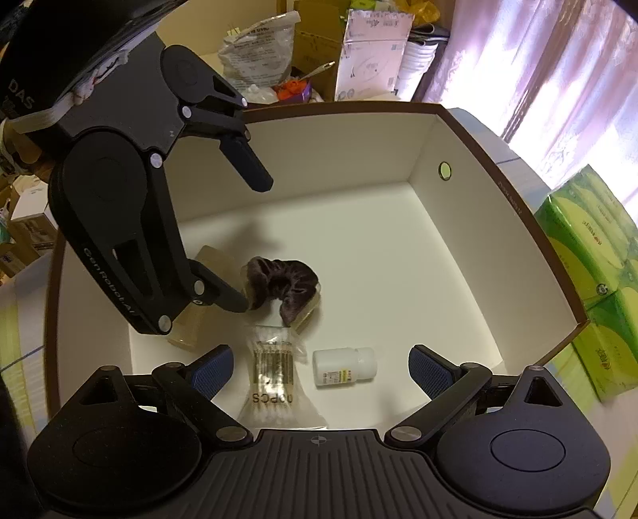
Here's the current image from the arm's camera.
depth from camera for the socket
Not in the image

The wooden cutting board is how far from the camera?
Not in frame

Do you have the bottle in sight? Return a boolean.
True

